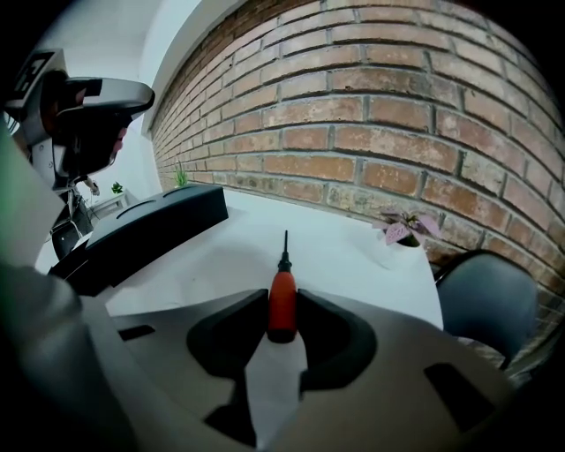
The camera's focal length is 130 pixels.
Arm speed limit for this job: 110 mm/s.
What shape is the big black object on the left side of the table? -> It is a long, boxy shape.
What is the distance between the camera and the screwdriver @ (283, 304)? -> 97 mm.
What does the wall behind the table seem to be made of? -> Reddish-brown bricks
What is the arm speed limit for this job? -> 110 mm/s
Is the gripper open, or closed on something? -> The gripper is closed on the red-handled tool between its fingers.
